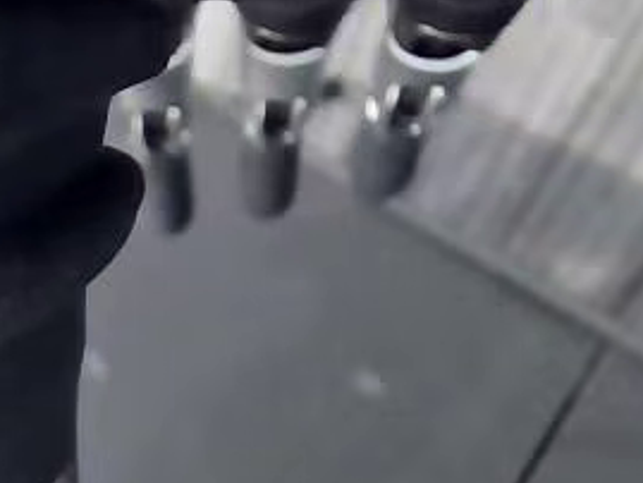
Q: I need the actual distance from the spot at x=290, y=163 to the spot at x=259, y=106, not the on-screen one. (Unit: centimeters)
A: 1.9 centimeters
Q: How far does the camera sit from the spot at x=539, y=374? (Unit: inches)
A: 14.9 inches
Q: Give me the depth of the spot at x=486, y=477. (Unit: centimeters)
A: 32.2 centimeters
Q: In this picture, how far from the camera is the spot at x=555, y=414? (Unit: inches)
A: 14.2 inches
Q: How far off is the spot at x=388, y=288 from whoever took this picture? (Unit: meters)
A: 0.399 meters
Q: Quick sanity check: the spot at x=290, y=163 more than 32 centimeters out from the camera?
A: nope
